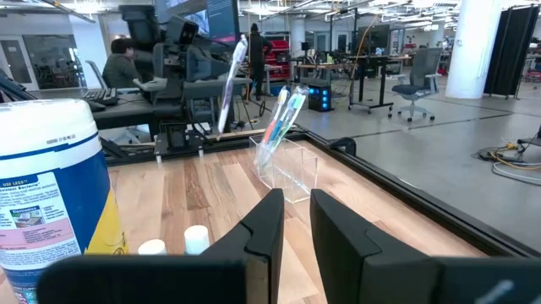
[request] Determine if the white cap at pixel (196,233) is positioned left of the end effector.
[a] Yes
[b] No
[reply] a
[request] 24cm forward along the gripper axis — would that still leave it short of the white cap at pixel (196,233)?
[a] No
[b] Yes
[reply] a
[request] Along the tool's up/down axis, how far is the white cap at pixel (196,233) from the gripper's pointing line?
[a] 10.9cm up
[b] 10.9cm down
[reply] b
